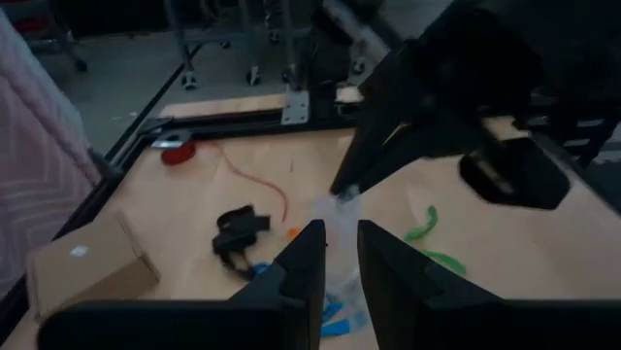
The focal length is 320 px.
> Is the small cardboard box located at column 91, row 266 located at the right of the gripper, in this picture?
No
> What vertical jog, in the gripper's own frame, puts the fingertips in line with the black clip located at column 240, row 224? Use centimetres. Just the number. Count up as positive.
-13.9
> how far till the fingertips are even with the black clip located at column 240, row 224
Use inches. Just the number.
10.4
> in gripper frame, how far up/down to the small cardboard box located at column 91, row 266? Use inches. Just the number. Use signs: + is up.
-5.9
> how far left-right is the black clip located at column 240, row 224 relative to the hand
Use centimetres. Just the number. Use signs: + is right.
-10.4
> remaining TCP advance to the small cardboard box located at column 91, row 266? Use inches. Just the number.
7.4
